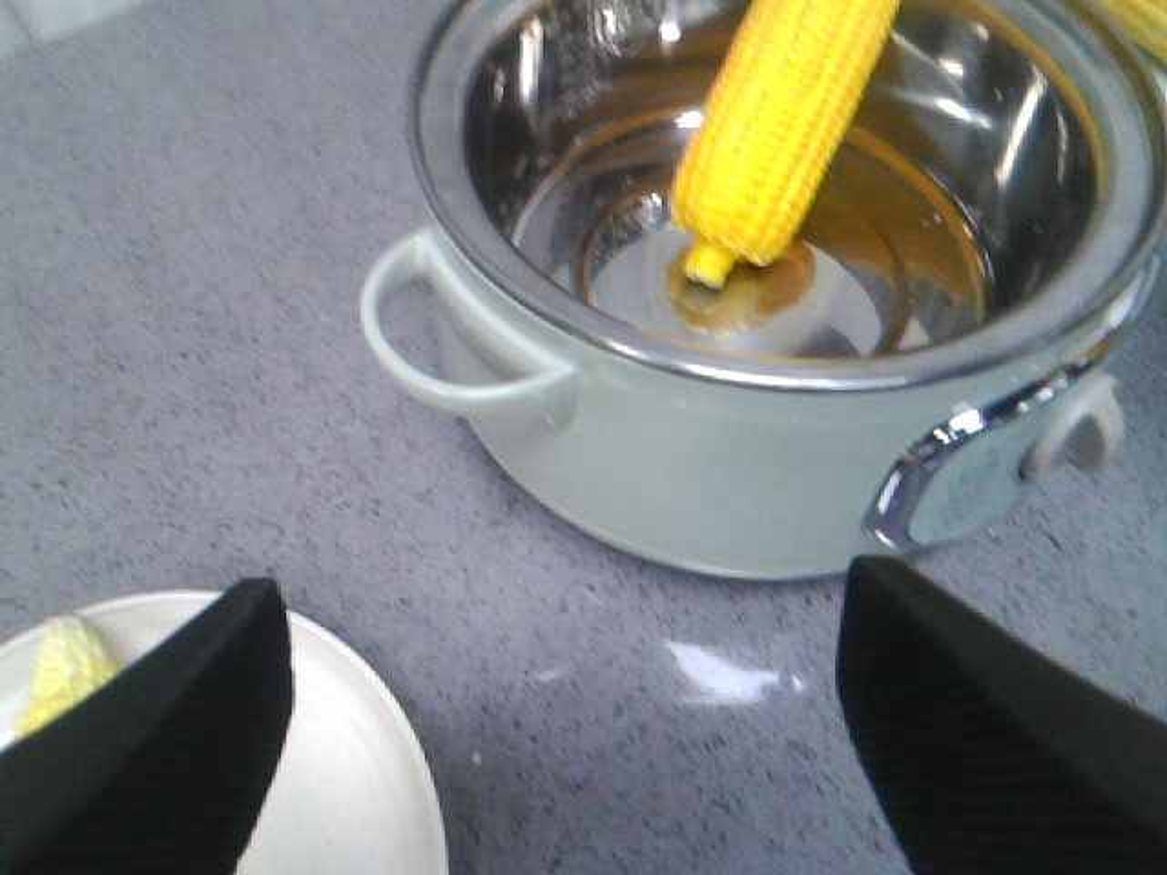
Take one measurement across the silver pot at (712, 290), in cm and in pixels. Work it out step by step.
Actual size ≈ 21.8 cm
Endpoints: (363, 290), (1149, 290)
Apparent size = 1149 − 363 = 786 px
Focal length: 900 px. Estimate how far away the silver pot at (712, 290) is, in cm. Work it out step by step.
Depth = focal length × actual size / apparent size = 900 × 21.8 / 786 = 25.0 cm
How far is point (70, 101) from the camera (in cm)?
49.2
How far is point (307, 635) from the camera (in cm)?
29.7
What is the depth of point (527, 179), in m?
0.368
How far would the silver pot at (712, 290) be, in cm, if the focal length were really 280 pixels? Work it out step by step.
Depth = focal length × actual size / apparent size = 280 × 21.8 / 786 = 7.8 cm
